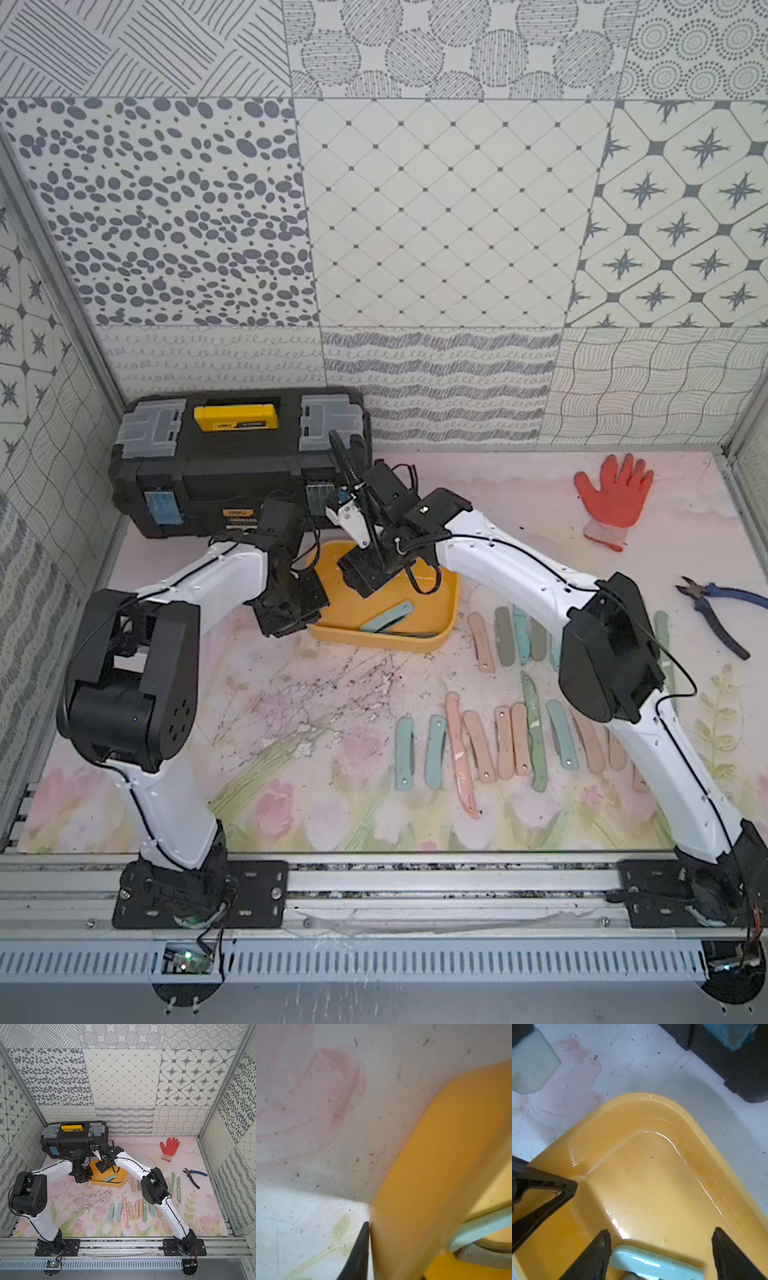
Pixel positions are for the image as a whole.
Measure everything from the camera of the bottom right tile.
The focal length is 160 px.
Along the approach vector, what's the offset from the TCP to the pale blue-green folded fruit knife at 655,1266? ~1.2 in
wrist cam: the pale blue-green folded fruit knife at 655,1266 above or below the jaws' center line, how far Down: 3.2 in
